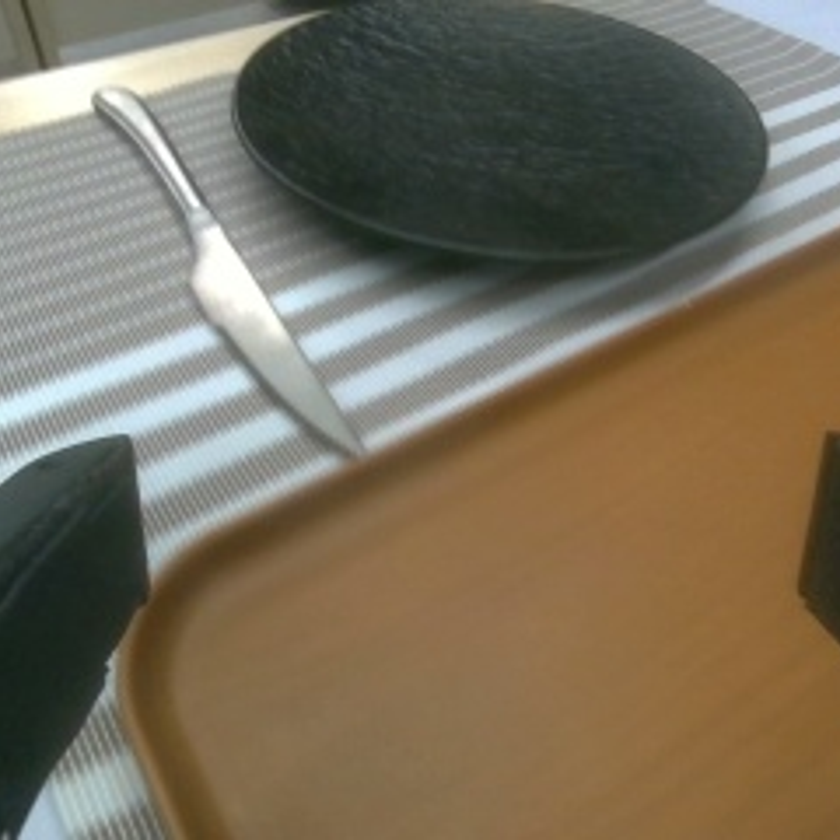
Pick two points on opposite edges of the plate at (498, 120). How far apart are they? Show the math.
True size ≈ 20.1 cm
Edges: (239, 131), (764, 131)
Size in the image = 764 − 239 = 525 px
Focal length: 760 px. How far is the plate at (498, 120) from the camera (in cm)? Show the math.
Distance = focal length × true size ÷ size in the image = 760 × 20.1 ÷ 525 = 29.1 cm
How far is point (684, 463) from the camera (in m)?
0.209
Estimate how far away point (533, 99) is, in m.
0.324
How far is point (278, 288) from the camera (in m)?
0.254
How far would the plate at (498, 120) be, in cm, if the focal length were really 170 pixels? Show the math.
Distance = focal length × true size ÷ size in the image = 170 × 20.1 ÷ 525 = 6.5 cm
